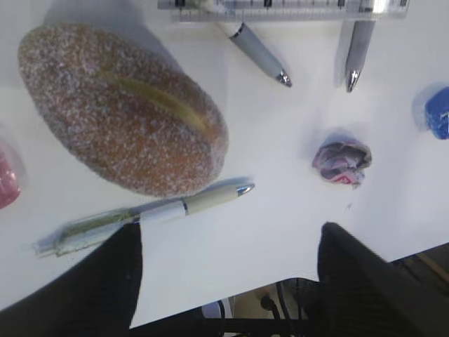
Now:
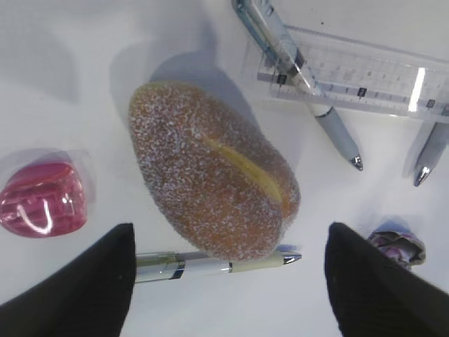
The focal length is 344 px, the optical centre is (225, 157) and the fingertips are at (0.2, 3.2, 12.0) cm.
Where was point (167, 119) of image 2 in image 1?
[56, 61]
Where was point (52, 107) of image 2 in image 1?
out of view
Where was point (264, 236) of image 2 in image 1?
[192, 163]
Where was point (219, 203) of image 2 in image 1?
[130, 136]
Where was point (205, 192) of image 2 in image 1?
[113, 127]
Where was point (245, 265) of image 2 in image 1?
[198, 204]
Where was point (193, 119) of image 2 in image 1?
[83, 54]
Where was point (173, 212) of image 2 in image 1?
[88, 156]
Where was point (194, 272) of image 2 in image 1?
[151, 221]
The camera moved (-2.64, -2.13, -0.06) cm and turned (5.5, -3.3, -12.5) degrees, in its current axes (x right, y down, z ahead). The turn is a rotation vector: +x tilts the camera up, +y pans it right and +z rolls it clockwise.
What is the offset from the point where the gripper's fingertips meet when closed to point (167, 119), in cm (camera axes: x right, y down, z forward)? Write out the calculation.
Match in image 1: (56, 61)
Lens distortion: small
Corrected for the turn = (56, 61) rotated by (-5.5, 3.3, 12.5) degrees = (104, 67)
Shift in x = 104 - 167 = -63 px
Pixels from centre = 104 - 225 = -121 px
Depth = (focal length * move right - pixels from centre * move ahead) / shift = (344 * (-2.64) - (-121) * (-0.06)) / (-63) = (-908.16 - 7.26) / (-63) = -915.42 / (-63) = 14.5 cm
Right of the camera = (x - centre x) * depth / focal length = (167 - 225) * 14.5 / 344 = -2.4 cm
Down from the camera = (y - centre y) * depth / focal length = (119 - 157) * 14.5 / 344 = -1.6 cm
Offset = (right, down, depth) - fingertips = (-2.4, -1.6, 14.5) - (0.2, 3.2, 12.0) = (-2.6, -4.8, 2.5) cm
Between the fingers? no
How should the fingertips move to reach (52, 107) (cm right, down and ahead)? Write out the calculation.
Match in image 1: out of view, so can't triangulate
Depth by eye ~ 16.9 cm
Right of the camera = (x - centre x) * depth / focal length = (52 - 225) * 16.9 / 344 = -8.5 cm
Down from the camera = (y - centre y) * depth / focal length = (107 - 157) * 16.9 / 344 = -2.5 cm
Offset = (right, down, depth) - fingertips = (-8.5, -2.5, 16.9) - (0.2, 3.2, 12.0) = (-8.7, -5.7, 4.9) cm
Between the fingers? no
